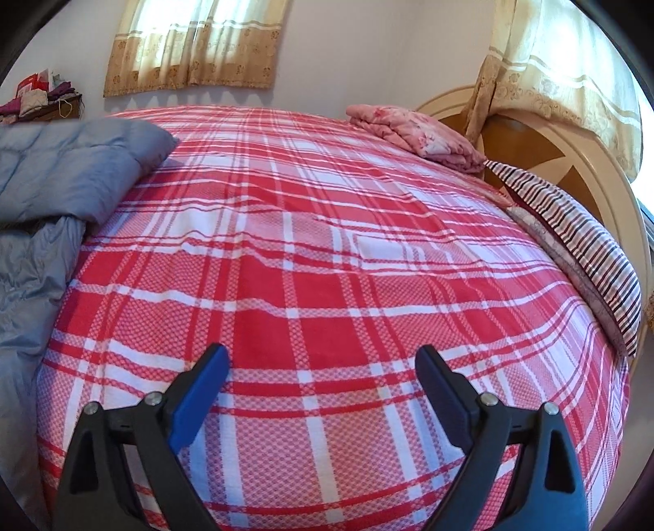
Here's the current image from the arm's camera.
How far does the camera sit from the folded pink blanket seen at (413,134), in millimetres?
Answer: 768
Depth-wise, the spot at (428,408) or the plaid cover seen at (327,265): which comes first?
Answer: spot at (428,408)
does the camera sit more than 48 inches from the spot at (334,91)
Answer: yes
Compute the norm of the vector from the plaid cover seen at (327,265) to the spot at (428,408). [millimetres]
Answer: 119
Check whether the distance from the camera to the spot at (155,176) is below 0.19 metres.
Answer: no
